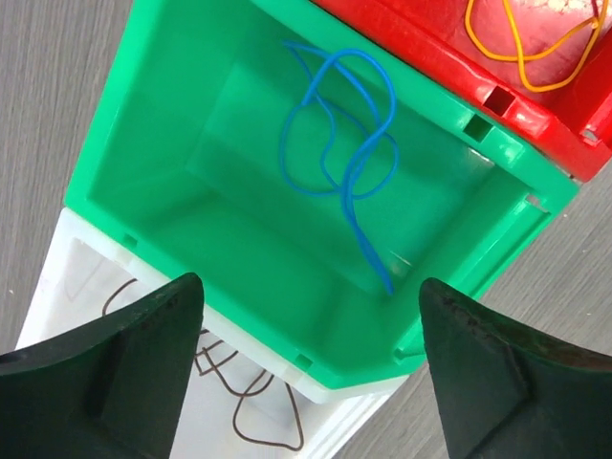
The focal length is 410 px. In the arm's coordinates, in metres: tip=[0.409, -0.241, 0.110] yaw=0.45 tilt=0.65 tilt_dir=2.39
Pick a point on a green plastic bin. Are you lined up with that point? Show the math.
Green plastic bin: pixel (177, 185)
Where the gripper would land if it went straight down: (351, 224)
Offset right in the picture ≈ -0.091 m
Offset up in the picture ≈ 0.022 m
Picture right, in the arm's axes = (cos(yaw), sin(yaw)) = (cos(0.45), sin(0.45)) = (0.900, 0.435)
Picture up, in the arm's axes = (-sin(yaw), cos(yaw)) = (-0.435, 0.900)
Move = offset right × picture right + offset up × picture up = -0.091 × (0.900, 0.435) + 0.022 × (-0.435, 0.900) = (-0.091, -0.020) m
Target = tip + move = (0.409, -0.241) + (-0.091, -0.020) = (0.318, -0.261) m
Distance to move = √((-0.091)² + (-0.020)²) = 0.093 m
Lined up (within 0.02 m)? 0.093 ≥ 0.02, so no
